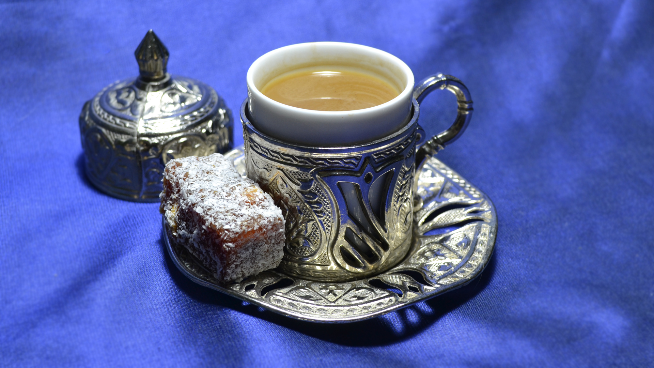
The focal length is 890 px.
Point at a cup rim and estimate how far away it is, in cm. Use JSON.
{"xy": [331, 113], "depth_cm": 29.3}
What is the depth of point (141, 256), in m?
0.341
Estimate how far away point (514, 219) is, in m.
0.388
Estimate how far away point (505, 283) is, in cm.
34.5
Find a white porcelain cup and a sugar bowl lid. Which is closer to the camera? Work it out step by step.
White porcelain cup: pixel (328, 120), depth ≈ 29.4 cm
Sugar bowl lid: pixel (150, 126), depth ≈ 36.6 cm
Compare the depths: 29.4 < 36.6
Answer: white porcelain cup
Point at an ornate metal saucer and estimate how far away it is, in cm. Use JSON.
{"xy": [395, 287], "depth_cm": 31.6}
